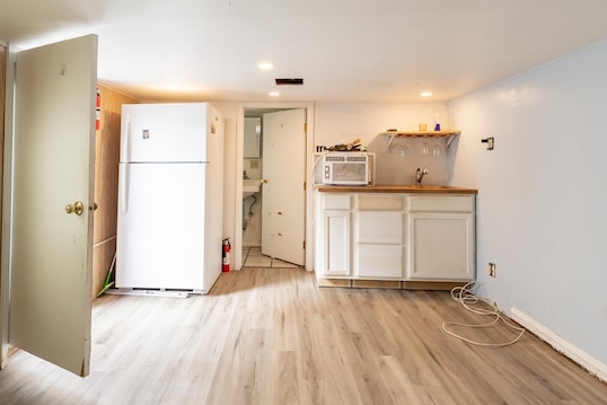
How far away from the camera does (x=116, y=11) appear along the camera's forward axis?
5.20ft

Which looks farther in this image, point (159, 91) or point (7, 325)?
point (159, 91)

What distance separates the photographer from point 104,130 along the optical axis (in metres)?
2.89

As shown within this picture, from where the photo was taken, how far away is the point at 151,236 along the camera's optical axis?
9.38 ft

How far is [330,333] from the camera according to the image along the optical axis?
219cm

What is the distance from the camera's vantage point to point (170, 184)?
112 inches

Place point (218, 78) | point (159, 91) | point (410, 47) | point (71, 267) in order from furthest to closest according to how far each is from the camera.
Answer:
1. point (159, 91)
2. point (218, 78)
3. point (410, 47)
4. point (71, 267)

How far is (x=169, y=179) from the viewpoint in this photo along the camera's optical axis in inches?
112

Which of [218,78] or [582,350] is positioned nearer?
[582,350]

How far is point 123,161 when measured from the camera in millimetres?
2832

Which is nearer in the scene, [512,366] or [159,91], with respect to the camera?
[512,366]

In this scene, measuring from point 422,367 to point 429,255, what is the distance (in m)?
1.37

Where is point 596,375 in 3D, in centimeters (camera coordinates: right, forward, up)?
(163, 170, -96)

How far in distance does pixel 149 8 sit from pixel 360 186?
2190mm

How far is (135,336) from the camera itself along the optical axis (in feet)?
7.00

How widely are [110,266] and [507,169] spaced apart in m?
3.67

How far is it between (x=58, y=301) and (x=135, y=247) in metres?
1.24

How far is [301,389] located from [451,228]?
6.89ft

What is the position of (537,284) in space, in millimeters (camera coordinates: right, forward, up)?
(1665, 2185, -586)

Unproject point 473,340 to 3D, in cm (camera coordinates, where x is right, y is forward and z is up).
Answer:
(116, 210, -94)

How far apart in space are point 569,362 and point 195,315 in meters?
2.52

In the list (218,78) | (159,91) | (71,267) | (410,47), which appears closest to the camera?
(71,267)

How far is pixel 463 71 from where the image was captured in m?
2.42
